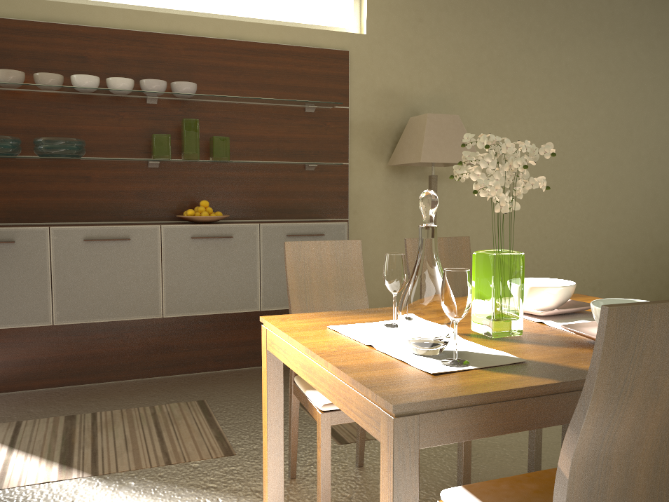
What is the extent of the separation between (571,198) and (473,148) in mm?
1516

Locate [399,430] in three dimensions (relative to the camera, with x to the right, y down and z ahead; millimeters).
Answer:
(131, 361, 1254)

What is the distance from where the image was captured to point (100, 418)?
3.38m

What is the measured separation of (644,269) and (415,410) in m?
5.27

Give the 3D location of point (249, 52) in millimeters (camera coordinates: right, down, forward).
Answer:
(-580, -1343, 4210)

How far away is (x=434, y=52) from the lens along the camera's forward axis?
15.7 ft

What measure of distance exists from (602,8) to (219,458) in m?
4.85

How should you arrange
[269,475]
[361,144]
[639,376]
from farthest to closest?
[361,144], [269,475], [639,376]

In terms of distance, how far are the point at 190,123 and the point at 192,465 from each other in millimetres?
2103

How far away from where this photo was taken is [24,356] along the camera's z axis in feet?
12.6

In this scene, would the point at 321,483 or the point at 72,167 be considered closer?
the point at 321,483

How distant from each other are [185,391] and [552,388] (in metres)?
2.90

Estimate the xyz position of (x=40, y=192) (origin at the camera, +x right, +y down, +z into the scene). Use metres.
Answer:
(-1.80, -0.36, 3.79)

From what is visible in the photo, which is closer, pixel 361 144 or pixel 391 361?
pixel 391 361

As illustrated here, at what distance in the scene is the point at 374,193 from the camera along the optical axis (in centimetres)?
469

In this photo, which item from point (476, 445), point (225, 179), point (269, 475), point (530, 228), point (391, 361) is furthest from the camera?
point (530, 228)

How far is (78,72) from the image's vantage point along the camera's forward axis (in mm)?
3824

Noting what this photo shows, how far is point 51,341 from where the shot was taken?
3.88 m

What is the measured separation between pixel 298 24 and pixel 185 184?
4.69ft

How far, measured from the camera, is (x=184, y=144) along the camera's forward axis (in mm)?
3892

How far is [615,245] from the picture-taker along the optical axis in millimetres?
5635

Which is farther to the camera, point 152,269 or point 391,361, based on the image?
point 152,269

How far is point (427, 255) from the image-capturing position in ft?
5.23
